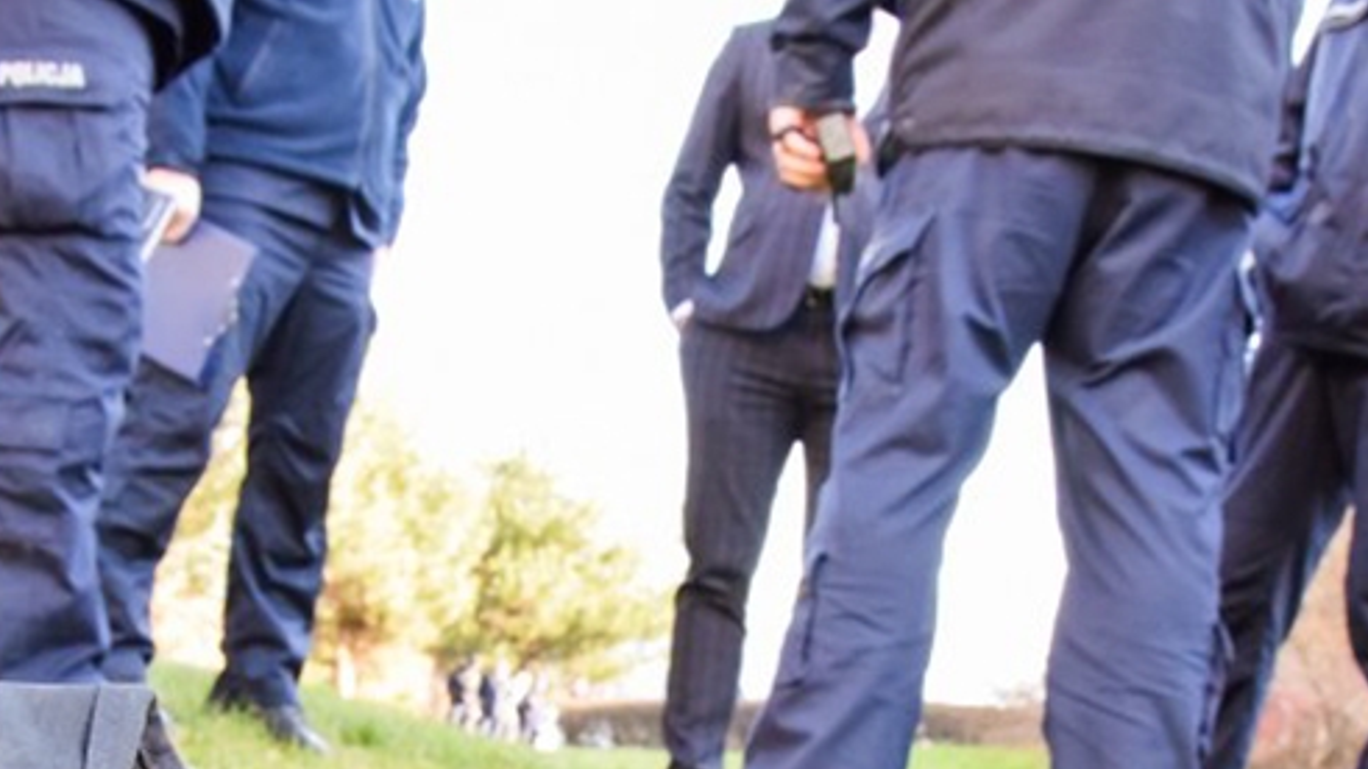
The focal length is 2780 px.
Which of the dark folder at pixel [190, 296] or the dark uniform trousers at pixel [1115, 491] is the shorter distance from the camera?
The dark uniform trousers.
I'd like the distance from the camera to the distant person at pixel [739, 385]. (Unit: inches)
Looks like 193.9 inches.
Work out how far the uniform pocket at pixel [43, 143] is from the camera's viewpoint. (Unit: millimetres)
That's 3119 millimetres.
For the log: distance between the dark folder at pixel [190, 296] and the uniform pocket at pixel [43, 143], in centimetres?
It comes to 81.7 centimetres.
